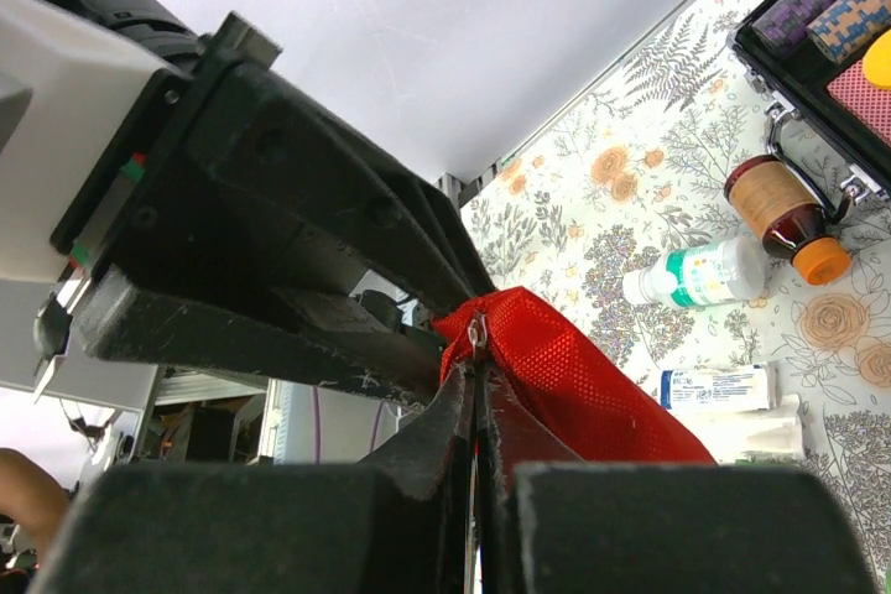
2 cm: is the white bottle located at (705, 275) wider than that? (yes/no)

yes

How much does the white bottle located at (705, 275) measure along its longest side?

Roughly 10.6 cm at its longest.

